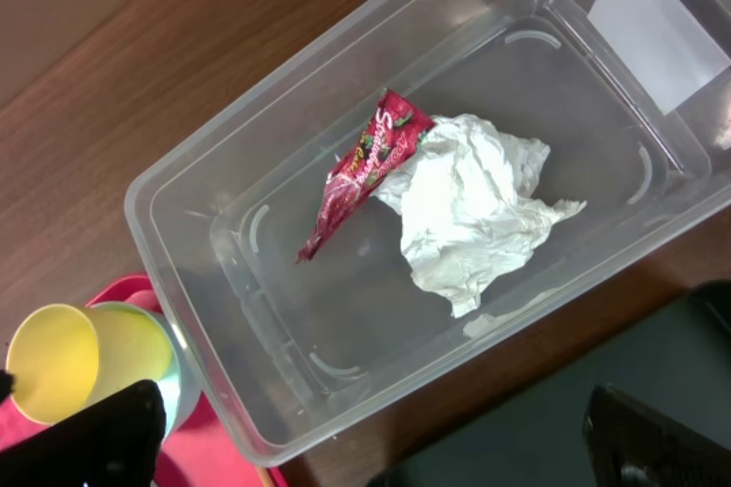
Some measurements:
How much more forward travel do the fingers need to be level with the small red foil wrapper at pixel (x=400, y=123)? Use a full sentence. The forward offset of the small red foil wrapper from the gripper's fingertips along the approach axis is 23.0 cm.
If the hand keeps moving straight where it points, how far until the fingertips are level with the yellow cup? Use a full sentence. Along where the gripper points, the separation between its tips and the yellow cup is 15.6 cm.
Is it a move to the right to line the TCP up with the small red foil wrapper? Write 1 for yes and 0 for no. 1
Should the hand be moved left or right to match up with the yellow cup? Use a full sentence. To reach the yellow cup, the hand has to go left.
